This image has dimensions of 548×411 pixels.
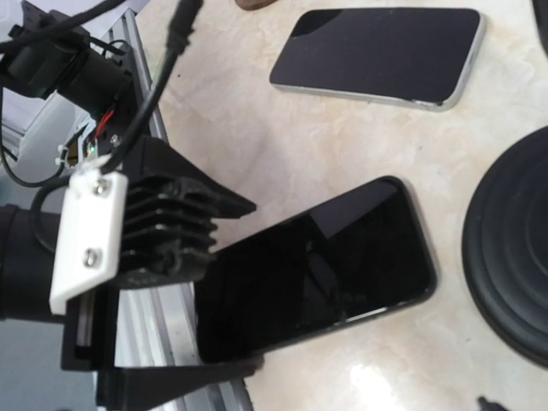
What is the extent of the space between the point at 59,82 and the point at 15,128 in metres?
0.335

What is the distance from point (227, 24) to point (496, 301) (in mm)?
354

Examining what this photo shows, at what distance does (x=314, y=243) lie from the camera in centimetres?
23.9

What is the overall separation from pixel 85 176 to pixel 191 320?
6.12 inches

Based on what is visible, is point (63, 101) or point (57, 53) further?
point (63, 101)

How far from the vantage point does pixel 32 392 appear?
36.5 cm

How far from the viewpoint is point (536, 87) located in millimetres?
200

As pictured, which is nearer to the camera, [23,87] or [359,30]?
[359,30]

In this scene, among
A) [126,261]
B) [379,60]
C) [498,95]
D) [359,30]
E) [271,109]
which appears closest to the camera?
[126,261]

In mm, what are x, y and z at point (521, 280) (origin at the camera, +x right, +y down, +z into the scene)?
(101, 30, 159)

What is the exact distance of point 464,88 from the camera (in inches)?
8.90

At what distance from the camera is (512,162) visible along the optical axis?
0.595 feet

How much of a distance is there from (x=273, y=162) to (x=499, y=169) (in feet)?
0.492

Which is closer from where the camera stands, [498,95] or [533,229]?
[533,229]

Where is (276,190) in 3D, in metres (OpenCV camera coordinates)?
(0.004, -0.010, 0.282)

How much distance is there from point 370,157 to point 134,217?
15.5 centimetres

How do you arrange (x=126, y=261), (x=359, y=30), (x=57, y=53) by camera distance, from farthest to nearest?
(x=57, y=53), (x=359, y=30), (x=126, y=261)

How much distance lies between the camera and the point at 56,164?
53.4 cm

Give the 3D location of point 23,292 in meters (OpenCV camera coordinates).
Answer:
(-0.112, 0.040, 0.182)

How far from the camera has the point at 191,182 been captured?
142 mm

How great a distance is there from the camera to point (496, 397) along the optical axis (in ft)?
0.529

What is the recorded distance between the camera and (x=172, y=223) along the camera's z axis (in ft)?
0.439

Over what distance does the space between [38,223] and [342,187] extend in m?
0.163
